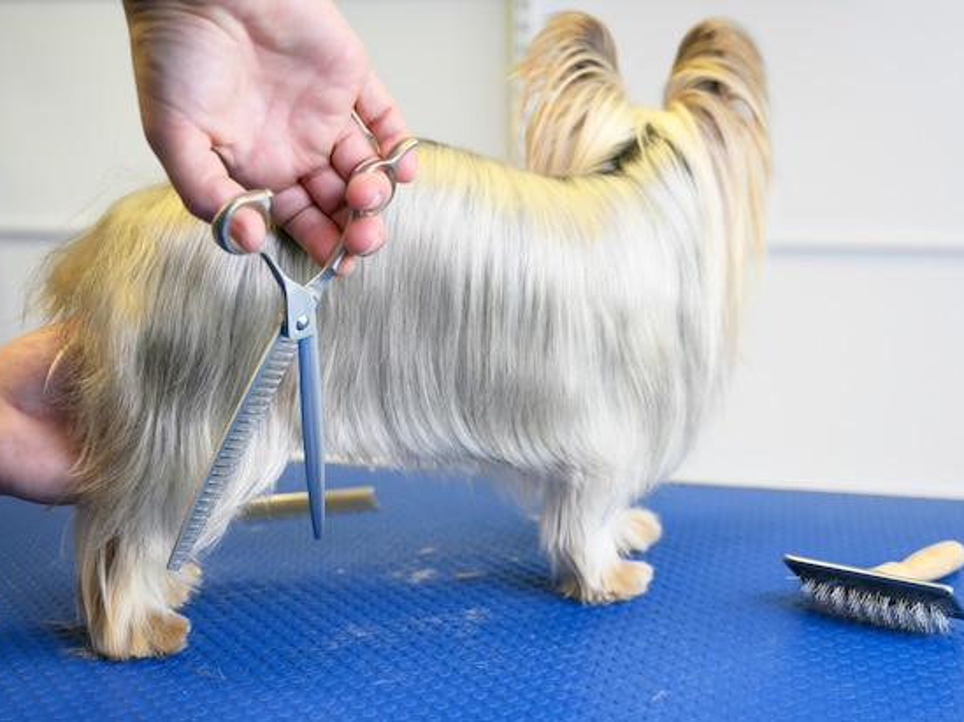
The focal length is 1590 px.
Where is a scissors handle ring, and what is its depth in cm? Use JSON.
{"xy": [387, 171], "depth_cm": 62.6}
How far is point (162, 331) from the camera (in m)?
0.647
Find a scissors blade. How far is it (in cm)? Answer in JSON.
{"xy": [234, 443], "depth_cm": 63.0}
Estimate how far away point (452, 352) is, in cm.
68.8
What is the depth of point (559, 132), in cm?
81.9
